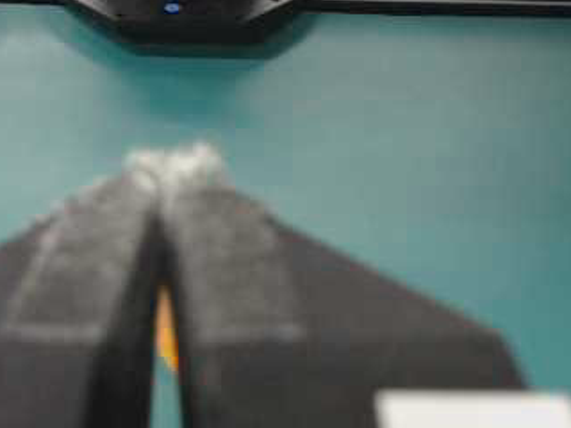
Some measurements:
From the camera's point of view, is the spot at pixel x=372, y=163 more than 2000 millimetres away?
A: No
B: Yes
A
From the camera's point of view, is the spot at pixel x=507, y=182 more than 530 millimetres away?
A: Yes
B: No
A
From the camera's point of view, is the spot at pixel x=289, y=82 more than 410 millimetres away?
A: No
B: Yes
B
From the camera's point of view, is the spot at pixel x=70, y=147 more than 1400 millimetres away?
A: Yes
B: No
B
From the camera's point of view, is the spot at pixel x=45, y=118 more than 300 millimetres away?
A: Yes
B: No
A
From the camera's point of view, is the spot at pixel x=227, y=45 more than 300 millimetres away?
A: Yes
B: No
A
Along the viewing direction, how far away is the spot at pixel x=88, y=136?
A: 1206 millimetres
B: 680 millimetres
B
